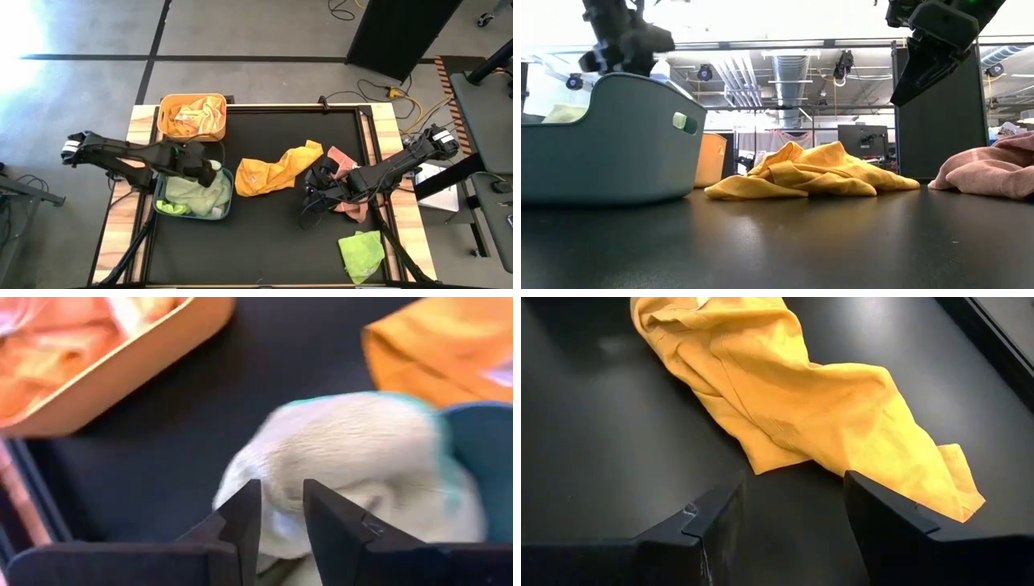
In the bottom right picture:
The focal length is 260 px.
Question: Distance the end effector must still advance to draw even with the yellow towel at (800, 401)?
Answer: About 4.9 inches along the axis.

